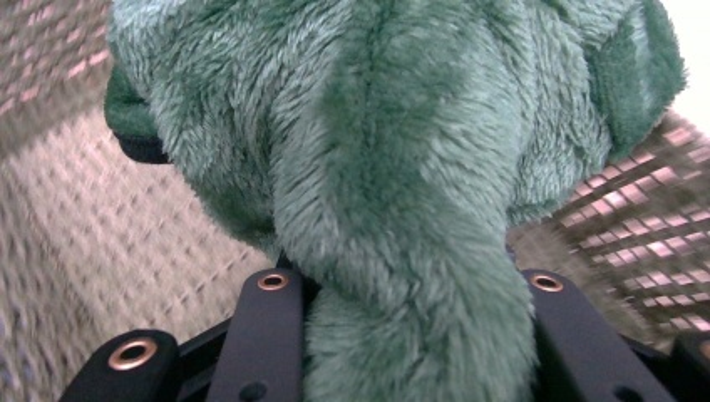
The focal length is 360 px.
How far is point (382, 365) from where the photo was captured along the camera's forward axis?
6.1cm

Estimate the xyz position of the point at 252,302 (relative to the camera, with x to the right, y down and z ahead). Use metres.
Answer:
(-0.021, 0.020, 0.073)

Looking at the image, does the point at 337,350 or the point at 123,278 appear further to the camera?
the point at 123,278

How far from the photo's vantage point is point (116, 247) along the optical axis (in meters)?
0.228

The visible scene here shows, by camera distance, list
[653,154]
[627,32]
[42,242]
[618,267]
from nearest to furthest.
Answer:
[627,32] → [653,154] → [618,267] → [42,242]

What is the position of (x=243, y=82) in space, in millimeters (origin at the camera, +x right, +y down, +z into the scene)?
(-26, -28, 85)

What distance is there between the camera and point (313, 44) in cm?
8.0

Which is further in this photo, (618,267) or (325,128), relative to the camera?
(618,267)

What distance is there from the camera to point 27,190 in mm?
240

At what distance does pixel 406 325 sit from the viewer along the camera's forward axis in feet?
0.209

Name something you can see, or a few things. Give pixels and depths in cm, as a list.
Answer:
- plush toy (394, 151): 7.4 cm

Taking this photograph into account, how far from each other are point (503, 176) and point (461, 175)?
12 mm

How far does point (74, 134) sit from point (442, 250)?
0.950ft

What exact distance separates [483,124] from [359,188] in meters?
0.030

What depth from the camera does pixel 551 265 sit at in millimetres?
220

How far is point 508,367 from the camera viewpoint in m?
0.061

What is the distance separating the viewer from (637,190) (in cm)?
16.7

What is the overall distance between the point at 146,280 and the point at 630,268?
0.280 meters
